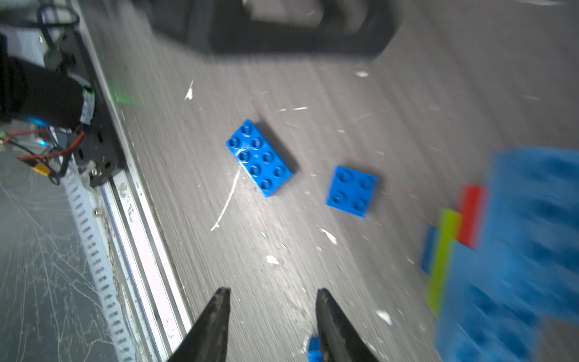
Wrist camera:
### To pass between the lime green brick at pixel (449, 223) and the small blue brick at pixel (266, 169) without going around either, which side of the lime green brick at pixel (449, 223) should the fingers skim past, right or left?
left

### If you counted objects on each side of the photo's vertical midline, which side's count, left or right, would include the lime green brick at pixel (449, 223)?
right

